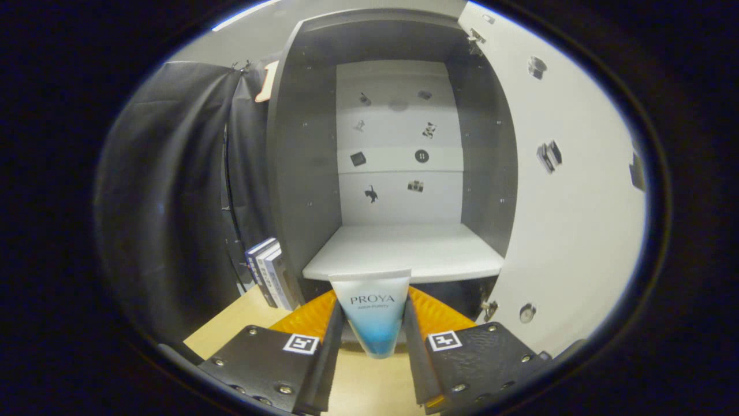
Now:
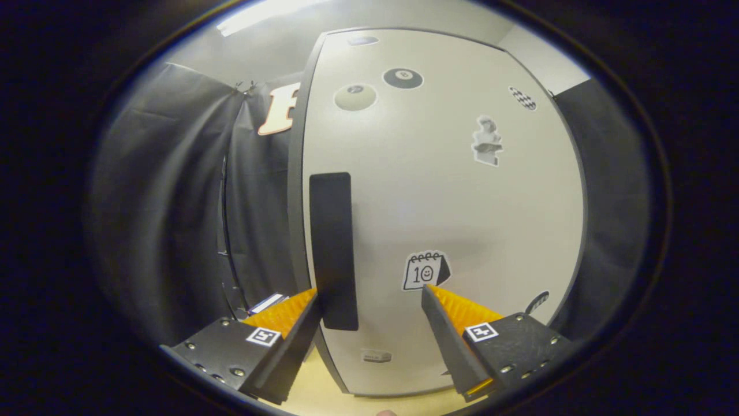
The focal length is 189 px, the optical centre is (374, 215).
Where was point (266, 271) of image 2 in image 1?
[264, 220]
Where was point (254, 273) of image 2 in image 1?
[253, 222]
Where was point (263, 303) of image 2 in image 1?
[258, 246]
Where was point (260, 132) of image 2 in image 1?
[257, 99]
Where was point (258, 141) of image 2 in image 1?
[256, 107]
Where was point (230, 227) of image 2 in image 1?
[232, 184]
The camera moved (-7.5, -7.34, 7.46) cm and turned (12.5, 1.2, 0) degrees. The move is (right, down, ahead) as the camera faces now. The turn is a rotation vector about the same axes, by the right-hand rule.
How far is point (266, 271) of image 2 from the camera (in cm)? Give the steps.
Match in image 1: (264, 220)
Lens distortion: too large to triangulate
Depth by eye ≈ 64.5 cm
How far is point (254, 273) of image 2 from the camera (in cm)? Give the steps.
Match in image 1: (253, 222)
Lens distortion: too large to triangulate
Depth by eye ≈ 64.1 cm
